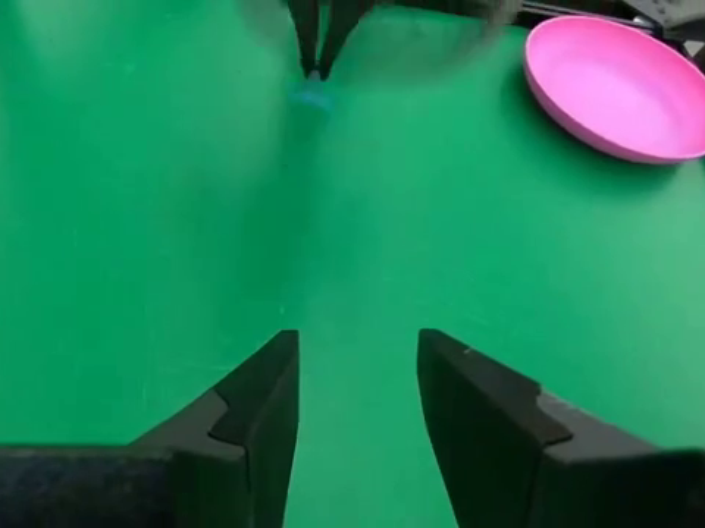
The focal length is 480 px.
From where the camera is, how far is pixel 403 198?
1.182 ft

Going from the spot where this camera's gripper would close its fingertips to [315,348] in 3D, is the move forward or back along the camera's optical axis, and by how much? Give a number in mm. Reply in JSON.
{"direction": "forward", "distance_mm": 172}

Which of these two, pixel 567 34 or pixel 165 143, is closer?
pixel 165 143

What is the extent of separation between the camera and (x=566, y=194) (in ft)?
1.324

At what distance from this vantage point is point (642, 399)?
318mm

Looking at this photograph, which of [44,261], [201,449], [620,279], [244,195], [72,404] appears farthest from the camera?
[620,279]

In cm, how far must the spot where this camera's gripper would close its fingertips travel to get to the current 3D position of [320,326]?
18.3

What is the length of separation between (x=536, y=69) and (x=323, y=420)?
0.390 m

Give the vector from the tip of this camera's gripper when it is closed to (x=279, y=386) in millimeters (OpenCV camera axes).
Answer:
(-13, 1, -34)

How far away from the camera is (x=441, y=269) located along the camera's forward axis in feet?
1.095

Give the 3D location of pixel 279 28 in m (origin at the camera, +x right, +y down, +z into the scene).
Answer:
(-0.068, -0.218, 0.435)

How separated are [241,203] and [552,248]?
9.16 inches

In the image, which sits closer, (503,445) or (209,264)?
(503,445)

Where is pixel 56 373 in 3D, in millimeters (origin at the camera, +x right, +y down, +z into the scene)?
(-157, 58, 238)

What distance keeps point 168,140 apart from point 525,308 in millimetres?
279

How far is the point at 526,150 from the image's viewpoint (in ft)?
1.382

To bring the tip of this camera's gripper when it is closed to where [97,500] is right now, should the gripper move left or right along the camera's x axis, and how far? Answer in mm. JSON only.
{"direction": "left", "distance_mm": 20}

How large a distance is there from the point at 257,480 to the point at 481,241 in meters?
0.315

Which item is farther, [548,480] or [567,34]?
[567,34]

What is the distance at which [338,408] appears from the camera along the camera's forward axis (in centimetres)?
26.6

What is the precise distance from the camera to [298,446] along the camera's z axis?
0.821 ft

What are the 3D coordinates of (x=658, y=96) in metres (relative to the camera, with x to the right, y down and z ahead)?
(0.301, -0.166, 0.493)

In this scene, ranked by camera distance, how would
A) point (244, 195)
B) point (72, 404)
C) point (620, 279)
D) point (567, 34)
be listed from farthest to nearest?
point (567, 34), point (620, 279), point (244, 195), point (72, 404)

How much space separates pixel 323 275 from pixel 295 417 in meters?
0.215

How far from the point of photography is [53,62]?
0.350m

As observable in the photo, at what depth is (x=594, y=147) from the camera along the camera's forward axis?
1.414ft

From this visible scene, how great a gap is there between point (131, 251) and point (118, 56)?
0.189 metres
